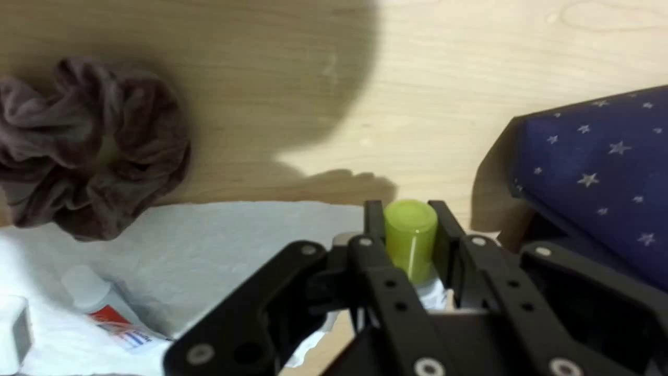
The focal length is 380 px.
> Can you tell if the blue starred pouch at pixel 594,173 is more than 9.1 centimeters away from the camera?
yes
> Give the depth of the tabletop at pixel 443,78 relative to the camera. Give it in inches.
~8.0 inches
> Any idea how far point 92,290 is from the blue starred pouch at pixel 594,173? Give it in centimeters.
~28.5 centimeters
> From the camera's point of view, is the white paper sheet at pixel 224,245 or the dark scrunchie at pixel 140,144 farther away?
the white paper sheet
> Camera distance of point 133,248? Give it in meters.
~0.237 meters
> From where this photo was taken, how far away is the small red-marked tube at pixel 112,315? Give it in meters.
~0.246 meters
